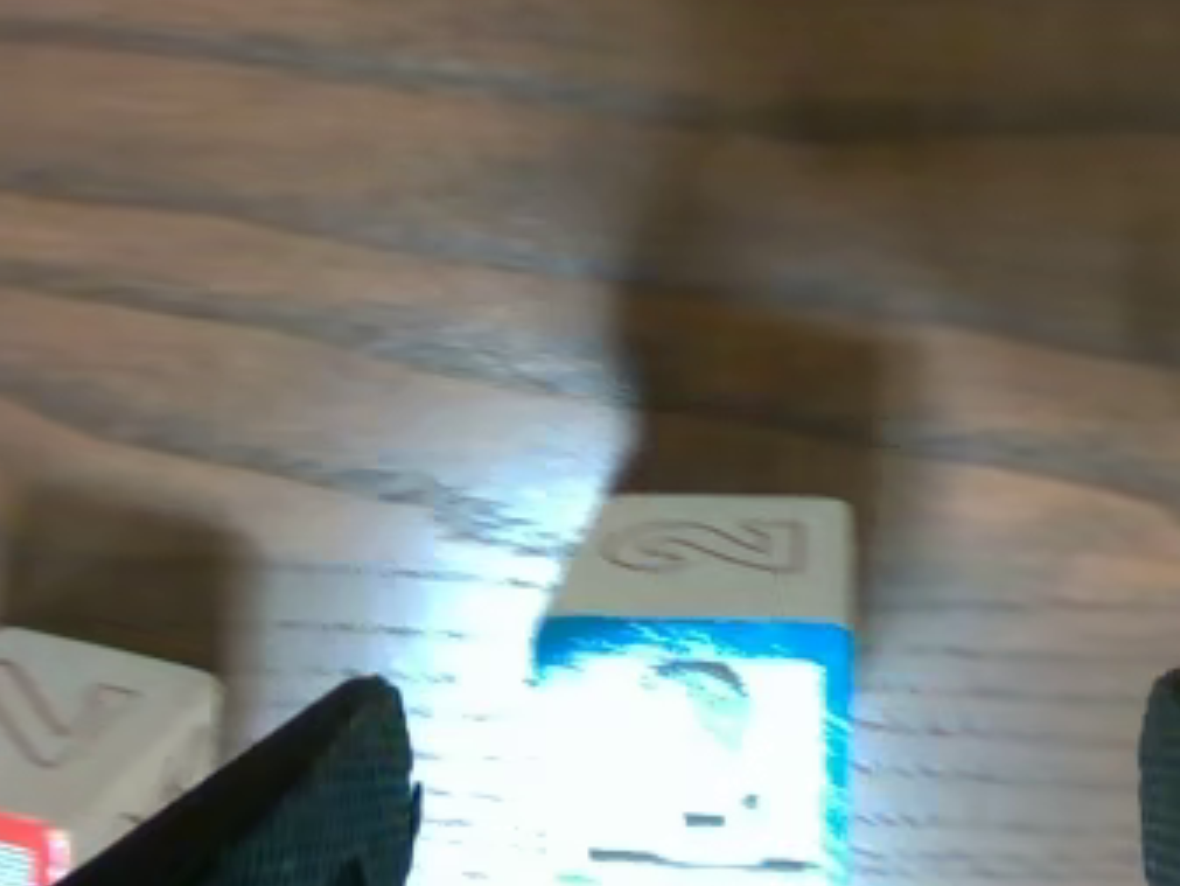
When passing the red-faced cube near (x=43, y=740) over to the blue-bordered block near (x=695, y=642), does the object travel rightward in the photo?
yes
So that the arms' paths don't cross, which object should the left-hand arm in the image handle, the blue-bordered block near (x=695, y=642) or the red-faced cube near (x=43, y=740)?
the red-faced cube
